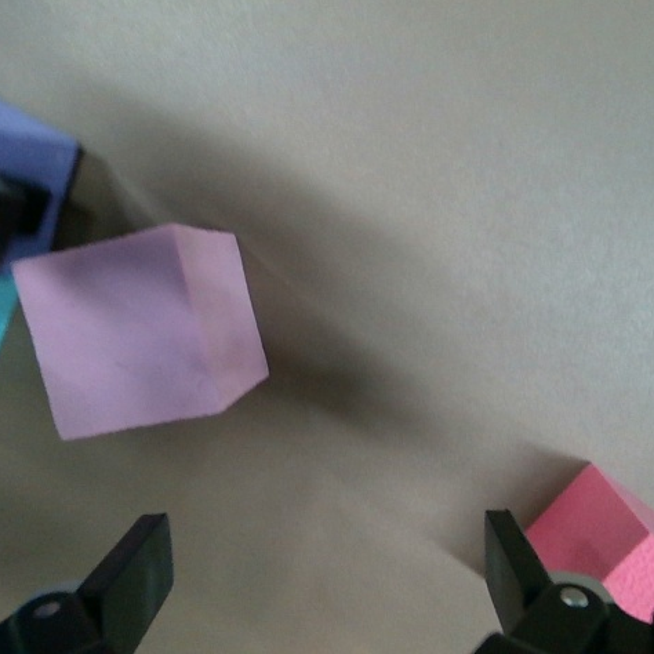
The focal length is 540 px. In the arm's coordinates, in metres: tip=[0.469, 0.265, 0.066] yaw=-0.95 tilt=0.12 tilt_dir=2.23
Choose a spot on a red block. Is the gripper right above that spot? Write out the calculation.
Red block: at (638, 560)
Going straight down, the gripper lands at: (357, 444)
Error right in the image ≈ 0.096 m
Error up in the image ≈ -0.014 m
Image right, in the arm's axes = (cos(yaw), sin(yaw)) = (cos(-0.95), sin(-0.95)) = (0.582, -0.813)
Image up, in the arm's axes = (-sin(yaw), cos(yaw)) = (0.813, 0.582)
Move = error right × image right + error up × image up = 0.096 × (0.582, -0.813) + (-0.014) × (0.813, 0.582) = (0.044, -0.086) m
New position = tip + move = (0.469, 0.265) + (0.044, -0.086) = (0.513, 0.179) m
Distance to move = √(0.044² + (-0.086)²) = 0.097 m
Lined up (within 0.02 m)? 0.097 ≥ 0.02, so no
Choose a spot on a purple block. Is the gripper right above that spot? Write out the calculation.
Purple block: at (142, 344)
Going straight down, the gripper lands at: (357, 444)
Error right in the image ≈ -0.057 m
Error up in the image ≈ 0.054 m
Image right, in the arm's axes = (cos(yaw), sin(yaw)) = (cos(-0.95), sin(-0.95)) = (0.582, -0.813)
Image up, in the arm's axes = (-sin(yaw), cos(yaw)) = (0.813, 0.582)
Move = error right × image right + error up × image up = -0.057 × (0.582, -0.813) + 0.054 × (0.813, 0.582) = (0.011, 0.078) m
New position = tip + move = (0.469, 0.265) + (0.011, 0.078) = (0.480, 0.343) m
Distance to move = √(0.011² + 0.078²) = 0.079 m
Lined up (within 0.02 m)? 0.079 ≥ 0.02, so no
